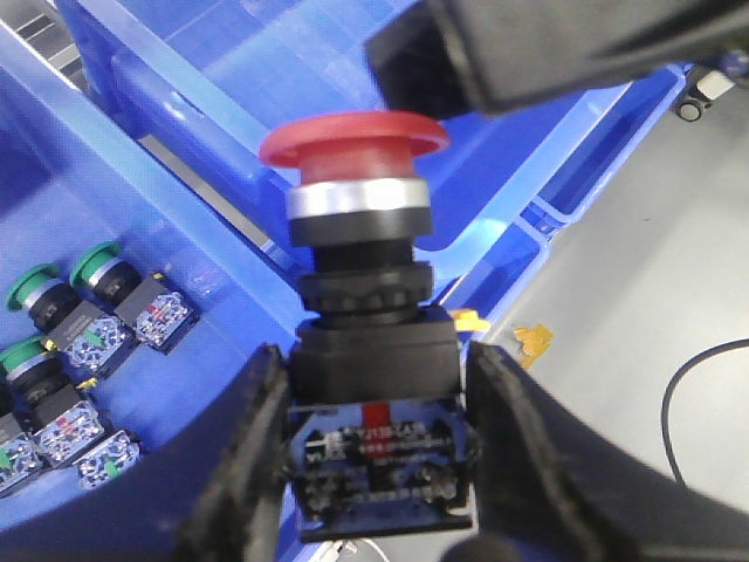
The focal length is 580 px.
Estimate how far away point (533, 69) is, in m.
0.103
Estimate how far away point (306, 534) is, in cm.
10.5
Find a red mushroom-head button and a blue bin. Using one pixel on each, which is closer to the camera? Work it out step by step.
Red mushroom-head button: pixel (352, 139), depth ≈ 10.2 cm
Blue bin: pixel (177, 211), depth ≈ 26.1 cm
Compare the depths: 10.2 < 26.1
Closer to the camera: red mushroom-head button
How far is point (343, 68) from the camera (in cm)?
49.7
